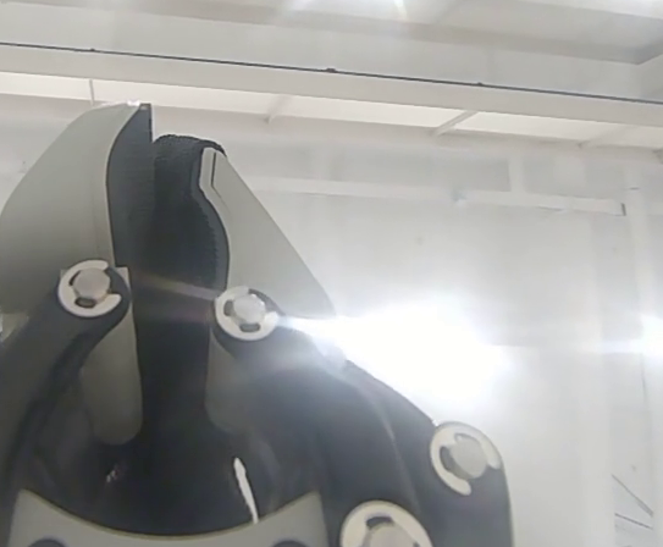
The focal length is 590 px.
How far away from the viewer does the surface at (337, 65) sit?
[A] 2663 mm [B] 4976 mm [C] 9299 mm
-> B
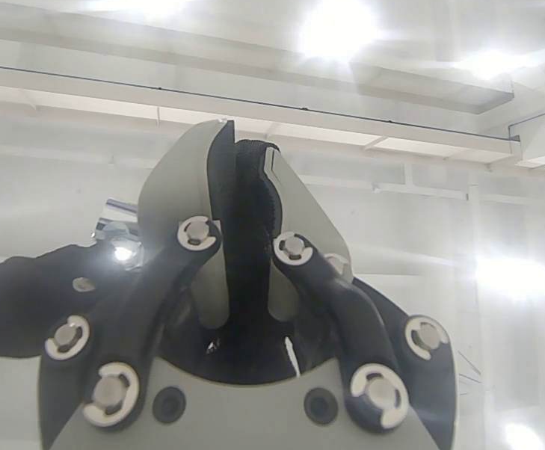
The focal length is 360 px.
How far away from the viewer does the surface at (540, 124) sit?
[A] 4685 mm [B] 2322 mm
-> A
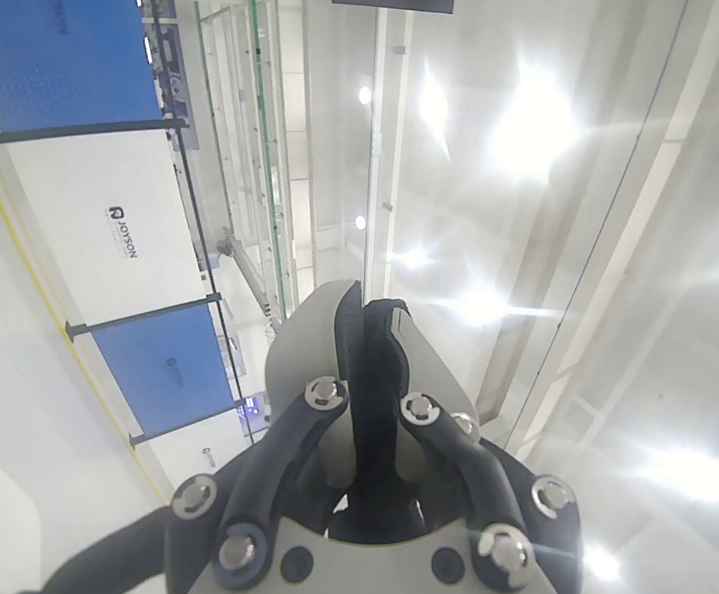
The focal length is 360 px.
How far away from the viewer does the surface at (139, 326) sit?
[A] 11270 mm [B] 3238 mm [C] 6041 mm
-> B
